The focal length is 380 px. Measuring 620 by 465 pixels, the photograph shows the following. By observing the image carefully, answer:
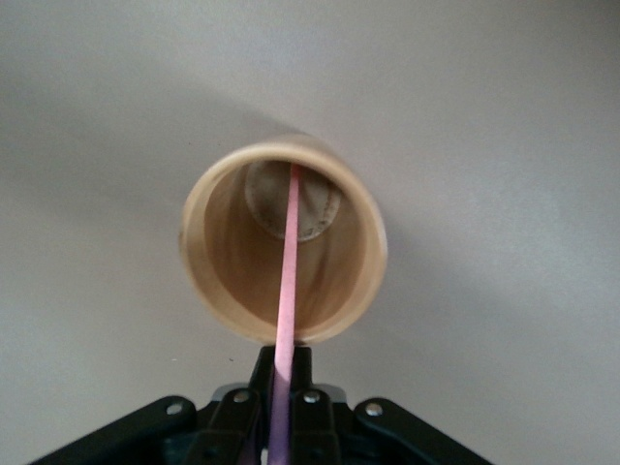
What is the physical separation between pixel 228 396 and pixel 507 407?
11.50 inches

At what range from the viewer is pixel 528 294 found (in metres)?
0.284

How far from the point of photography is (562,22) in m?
0.229

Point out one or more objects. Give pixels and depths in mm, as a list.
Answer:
- pink chopstick (288, 281): 169 mm
- wooden cup (223, 262): 177 mm

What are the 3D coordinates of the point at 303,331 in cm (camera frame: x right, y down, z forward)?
(-0.4, 4.1, 15.9)

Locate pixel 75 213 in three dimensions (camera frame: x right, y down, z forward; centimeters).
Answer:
(-17.0, -1.5, 26.6)

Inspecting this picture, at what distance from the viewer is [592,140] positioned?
0.821 feet

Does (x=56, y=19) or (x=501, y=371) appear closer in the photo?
(x=56, y=19)

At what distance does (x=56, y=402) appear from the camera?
31.6 cm

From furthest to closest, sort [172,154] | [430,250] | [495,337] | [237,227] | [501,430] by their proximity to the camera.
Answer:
[501,430], [495,337], [430,250], [172,154], [237,227]

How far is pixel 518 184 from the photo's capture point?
0.850ft

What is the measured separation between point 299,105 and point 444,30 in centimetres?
10.0

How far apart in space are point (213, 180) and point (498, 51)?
204mm

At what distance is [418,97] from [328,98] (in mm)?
58

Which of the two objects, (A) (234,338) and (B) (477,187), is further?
(A) (234,338)

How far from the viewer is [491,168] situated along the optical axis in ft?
0.840

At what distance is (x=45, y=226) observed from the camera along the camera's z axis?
0.269 meters

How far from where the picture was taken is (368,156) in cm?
25.4
